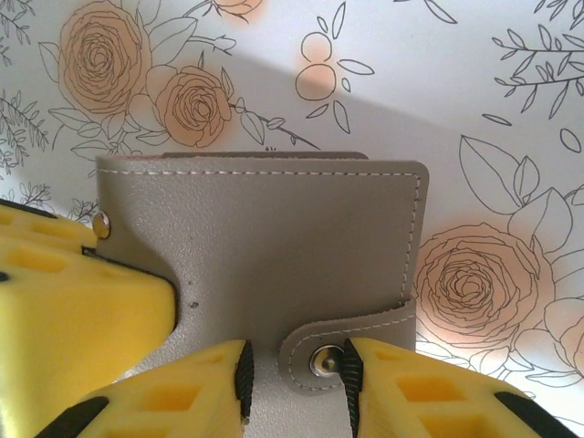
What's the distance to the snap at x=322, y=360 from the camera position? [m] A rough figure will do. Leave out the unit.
0.09
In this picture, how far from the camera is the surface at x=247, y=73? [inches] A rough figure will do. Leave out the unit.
4
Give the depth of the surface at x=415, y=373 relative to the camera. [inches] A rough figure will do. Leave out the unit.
3
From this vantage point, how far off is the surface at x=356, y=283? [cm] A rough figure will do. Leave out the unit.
9
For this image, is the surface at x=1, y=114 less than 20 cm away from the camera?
yep
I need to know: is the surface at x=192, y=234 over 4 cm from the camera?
yep
